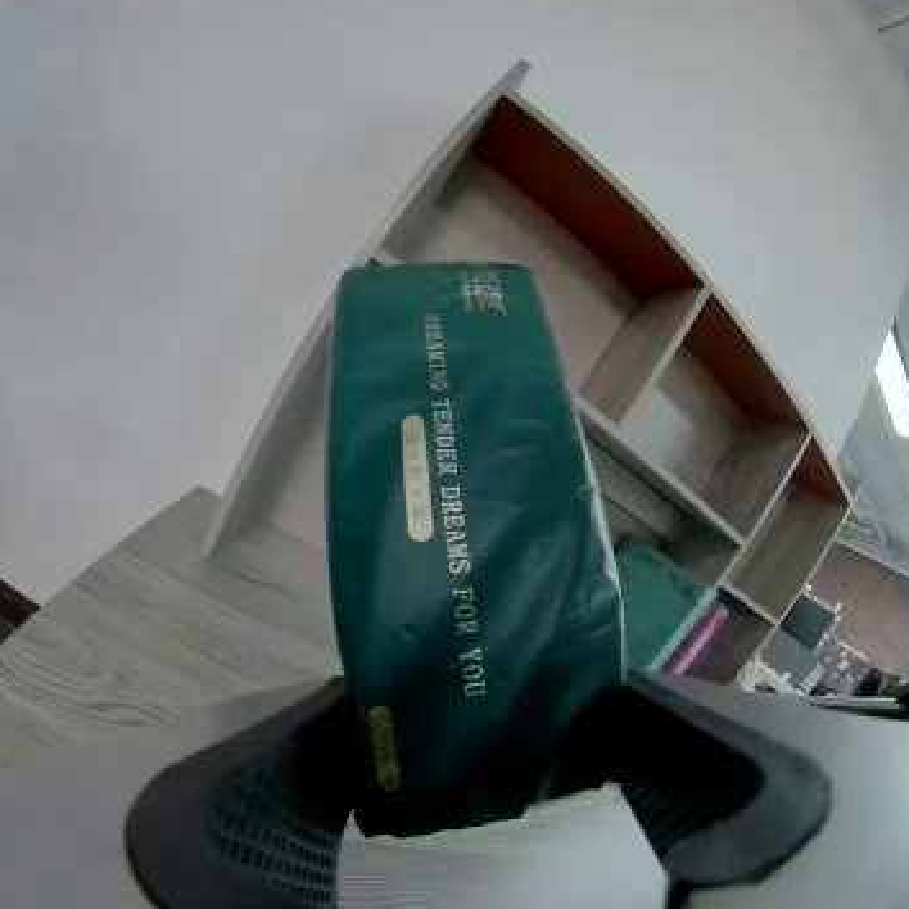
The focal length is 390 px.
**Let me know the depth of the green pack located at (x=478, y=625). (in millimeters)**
About 94 mm

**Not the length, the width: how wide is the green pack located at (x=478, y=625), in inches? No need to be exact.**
About 3 in

